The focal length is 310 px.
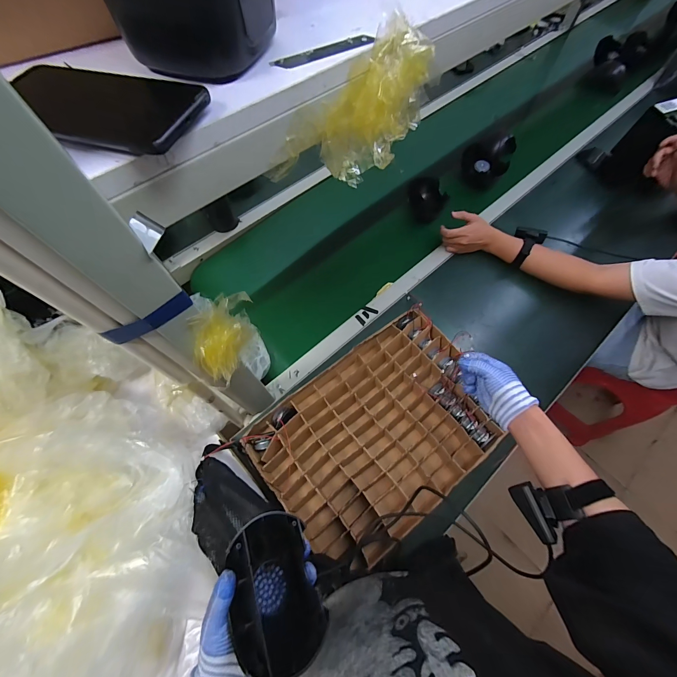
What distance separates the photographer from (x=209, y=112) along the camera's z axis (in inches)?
9.08

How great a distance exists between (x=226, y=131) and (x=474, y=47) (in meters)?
0.340

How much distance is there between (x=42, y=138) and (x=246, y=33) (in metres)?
0.180

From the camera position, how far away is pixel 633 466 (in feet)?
4.084

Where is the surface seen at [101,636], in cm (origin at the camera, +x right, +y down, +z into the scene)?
(-31.9, 40.0, 41.0)

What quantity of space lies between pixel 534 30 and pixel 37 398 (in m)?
2.008

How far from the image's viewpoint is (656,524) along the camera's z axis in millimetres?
1347

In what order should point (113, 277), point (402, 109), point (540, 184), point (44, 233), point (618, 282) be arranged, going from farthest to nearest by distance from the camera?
1. point (540, 184)
2. point (618, 282)
3. point (402, 109)
4. point (113, 277)
5. point (44, 233)

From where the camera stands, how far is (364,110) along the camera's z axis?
28.3cm

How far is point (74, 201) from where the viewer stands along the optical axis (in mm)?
166

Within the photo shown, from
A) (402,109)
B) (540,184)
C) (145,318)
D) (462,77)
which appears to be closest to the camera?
(145,318)

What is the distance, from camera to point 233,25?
0.735 ft

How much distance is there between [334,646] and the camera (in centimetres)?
31.6

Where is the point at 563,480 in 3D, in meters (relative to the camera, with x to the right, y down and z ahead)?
(0.270, 0.171, 0.367)

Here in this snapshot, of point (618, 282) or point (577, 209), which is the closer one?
point (618, 282)

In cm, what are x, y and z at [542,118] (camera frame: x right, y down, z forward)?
(95.4, -103.0, 142.7)

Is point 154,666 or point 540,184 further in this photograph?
point 540,184

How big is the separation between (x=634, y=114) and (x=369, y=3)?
4.131 feet

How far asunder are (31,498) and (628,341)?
4.587 feet

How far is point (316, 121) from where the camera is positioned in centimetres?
28.1

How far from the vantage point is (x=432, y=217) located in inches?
33.33

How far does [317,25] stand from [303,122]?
102mm

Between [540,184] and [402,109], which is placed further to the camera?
[540,184]
